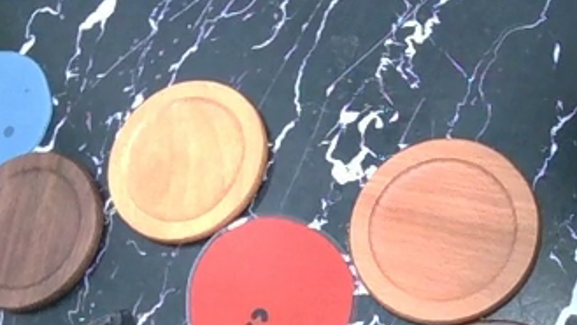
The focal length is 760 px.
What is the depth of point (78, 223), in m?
0.40
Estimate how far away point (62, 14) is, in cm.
45.5
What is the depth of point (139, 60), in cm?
43.2
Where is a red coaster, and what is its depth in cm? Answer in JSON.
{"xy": [269, 280], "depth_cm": 37.3}
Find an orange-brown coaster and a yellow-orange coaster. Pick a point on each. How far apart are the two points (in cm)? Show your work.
Orange-brown coaster: pixel (444, 223), depth ~ 35.6 cm
Yellow-orange coaster: pixel (186, 167), depth ~ 39.7 cm
Difference across the image ~ 13.5 cm
Depth difference = 39.7 - 35.6 = 4.1 cm
Distance = sqrt(difference across the image**2 + depth difference**2) = sqrt(13.5**2 + 4.1**2) = 14.1 cm
